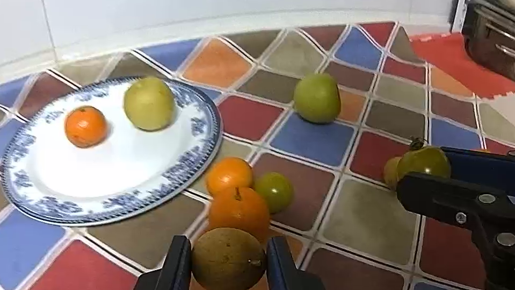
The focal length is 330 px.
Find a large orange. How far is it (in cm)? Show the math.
Location: (236, 207)
Edge pixels: (211, 203), (269, 219)
Size in the image = √((269 − 211)² + (219 − 203)²) = 60 px
Physical size ≈ 3.9 cm
Distance from the camera = focal length × physical size / size in the image = 330 × 3.9 / 60 = 21.4 cm
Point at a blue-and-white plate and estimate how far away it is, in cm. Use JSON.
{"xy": [60, 182], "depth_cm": 26.0}
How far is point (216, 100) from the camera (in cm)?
35.9
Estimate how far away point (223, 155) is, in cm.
28.9
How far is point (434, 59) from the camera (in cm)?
46.7
